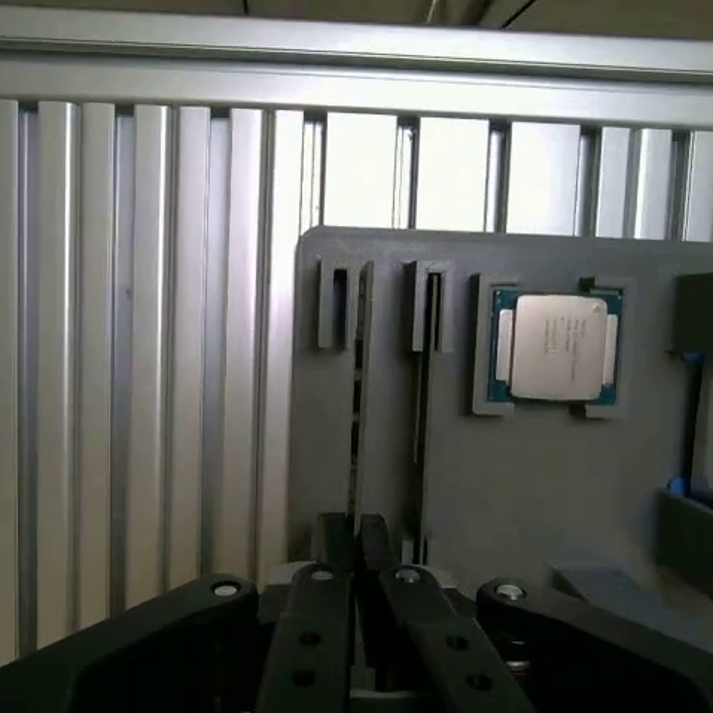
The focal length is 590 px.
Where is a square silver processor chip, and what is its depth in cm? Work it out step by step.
Pixel: (560, 332)
Endpoints: (558, 295), (558, 399)
Span in pixels = 399 - 295 = 104 px
True span: about 4.2 cm
Distance = focal length * true span / span in pixels = 590 * 4.2 / 104 = 23.8 cm
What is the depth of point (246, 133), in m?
0.246
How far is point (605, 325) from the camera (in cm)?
23.4
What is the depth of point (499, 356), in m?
0.235
